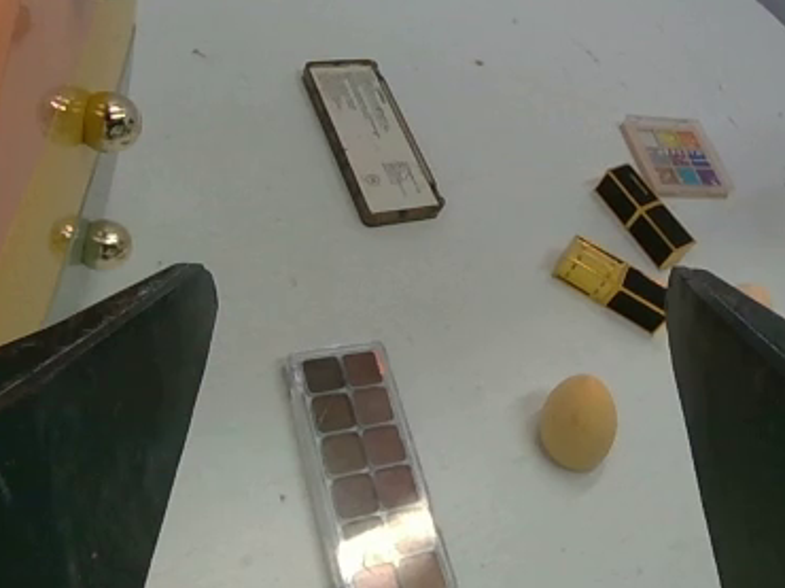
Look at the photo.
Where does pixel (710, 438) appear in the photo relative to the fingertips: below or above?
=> below
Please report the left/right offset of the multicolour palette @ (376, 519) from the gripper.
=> 3.6 centimetres to the left
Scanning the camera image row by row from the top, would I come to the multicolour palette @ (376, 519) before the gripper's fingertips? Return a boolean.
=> false
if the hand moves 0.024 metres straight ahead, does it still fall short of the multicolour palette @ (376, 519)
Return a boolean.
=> true
